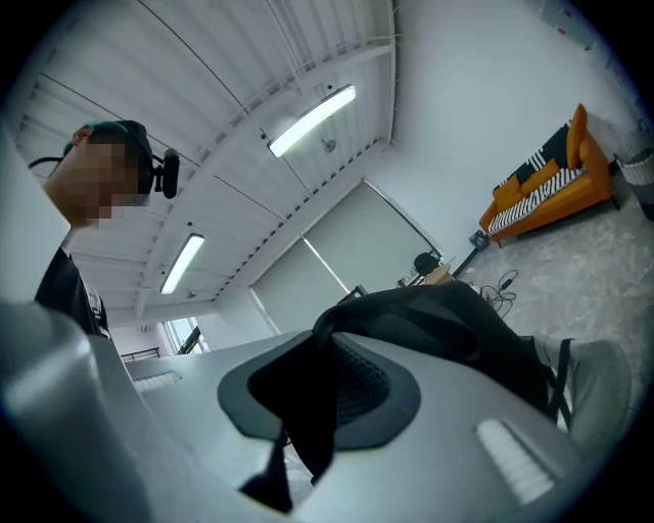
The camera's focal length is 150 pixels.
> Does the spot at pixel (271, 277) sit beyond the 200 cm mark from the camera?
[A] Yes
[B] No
[A] Yes
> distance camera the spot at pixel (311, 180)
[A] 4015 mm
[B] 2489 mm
[B] 2489 mm
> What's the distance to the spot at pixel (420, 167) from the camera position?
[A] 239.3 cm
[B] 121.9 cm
[A] 239.3 cm
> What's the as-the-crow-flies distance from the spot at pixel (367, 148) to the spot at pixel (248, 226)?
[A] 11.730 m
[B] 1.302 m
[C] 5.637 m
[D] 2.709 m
[D] 2.709 m
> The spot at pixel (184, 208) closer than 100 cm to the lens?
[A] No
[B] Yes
[A] No
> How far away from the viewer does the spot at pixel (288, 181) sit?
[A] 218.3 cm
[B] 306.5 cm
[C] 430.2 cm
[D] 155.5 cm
[A] 218.3 cm
